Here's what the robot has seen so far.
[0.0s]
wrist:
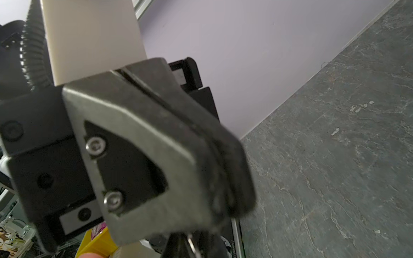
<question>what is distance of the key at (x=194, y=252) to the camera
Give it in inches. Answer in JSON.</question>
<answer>{"value_in": 3.2}</answer>
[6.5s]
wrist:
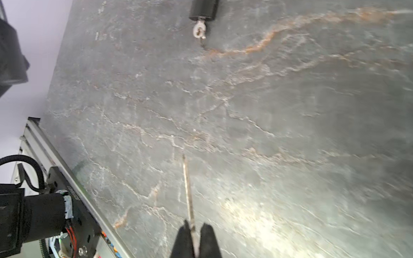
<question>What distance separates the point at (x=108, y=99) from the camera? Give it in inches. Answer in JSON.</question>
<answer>{"value_in": 14.7}</answer>
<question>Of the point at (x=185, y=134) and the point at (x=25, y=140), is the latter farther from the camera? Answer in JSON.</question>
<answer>{"value": true}</answer>
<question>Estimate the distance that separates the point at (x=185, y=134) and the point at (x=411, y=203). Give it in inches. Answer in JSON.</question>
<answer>{"value_in": 7.5}</answer>
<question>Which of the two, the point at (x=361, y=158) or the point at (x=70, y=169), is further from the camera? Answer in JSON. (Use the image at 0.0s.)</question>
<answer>{"value": "point at (x=361, y=158)"}</answer>
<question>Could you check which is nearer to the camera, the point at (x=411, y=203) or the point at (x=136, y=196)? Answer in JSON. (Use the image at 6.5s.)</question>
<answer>{"value": "point at (x=411, y=203)"}</answer>
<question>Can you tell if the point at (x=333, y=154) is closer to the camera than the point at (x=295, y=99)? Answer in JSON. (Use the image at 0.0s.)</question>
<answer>{"value": true}</answer>
